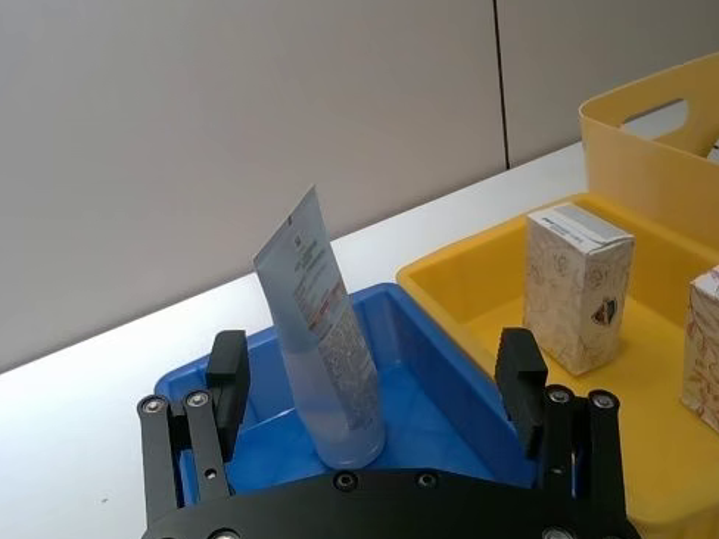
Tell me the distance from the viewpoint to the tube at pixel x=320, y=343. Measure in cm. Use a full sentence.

From the lens, the tube at pixel x=320, y=343 is about 26.2 cm away.

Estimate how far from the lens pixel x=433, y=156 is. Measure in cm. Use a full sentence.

Pixel x=433, y=156 appears at a camera distance of 60.0 cm.

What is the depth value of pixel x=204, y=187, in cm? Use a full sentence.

Pixel x=204, y=187 has a depth from the camera of 49.9 cm.

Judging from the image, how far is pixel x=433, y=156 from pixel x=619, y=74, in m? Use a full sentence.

The actual distance between pixel x=433, y=156 and pixel x=619, y=74 is close to 0.250 m.

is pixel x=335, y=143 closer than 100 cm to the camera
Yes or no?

Yes.

